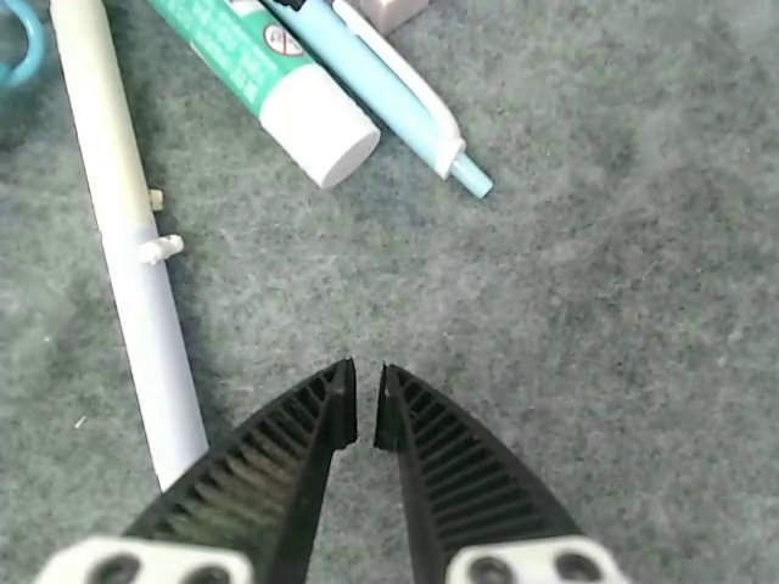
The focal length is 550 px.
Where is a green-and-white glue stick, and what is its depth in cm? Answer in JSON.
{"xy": [301, 106], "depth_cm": 13.2}
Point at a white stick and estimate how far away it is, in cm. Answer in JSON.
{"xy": [99, 102], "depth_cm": 13.9}
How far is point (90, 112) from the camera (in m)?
0.139
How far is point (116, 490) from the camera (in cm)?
13.5
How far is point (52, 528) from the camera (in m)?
0.133
